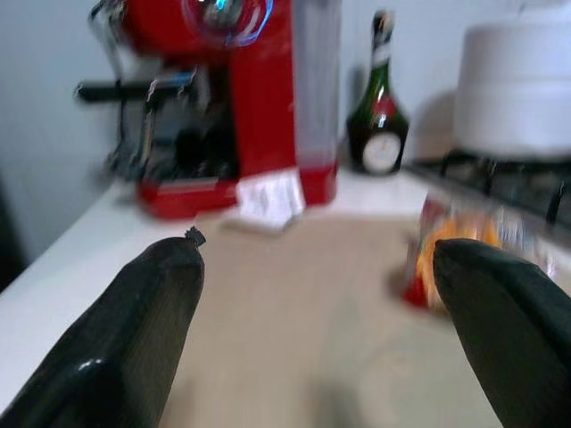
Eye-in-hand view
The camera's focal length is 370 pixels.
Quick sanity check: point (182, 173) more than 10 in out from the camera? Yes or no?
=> yes
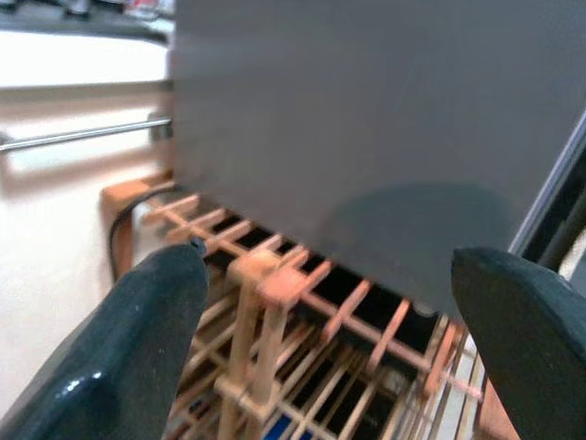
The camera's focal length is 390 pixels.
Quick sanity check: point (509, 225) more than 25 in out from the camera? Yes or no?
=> no
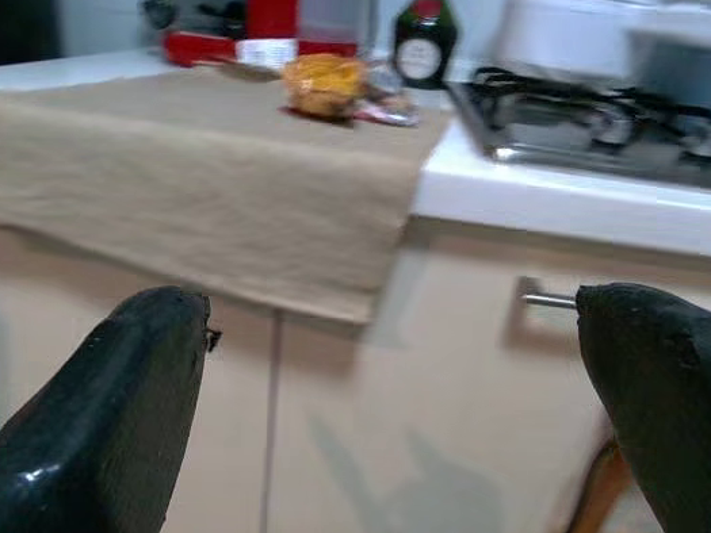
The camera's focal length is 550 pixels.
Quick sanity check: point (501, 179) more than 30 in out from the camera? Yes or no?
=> no
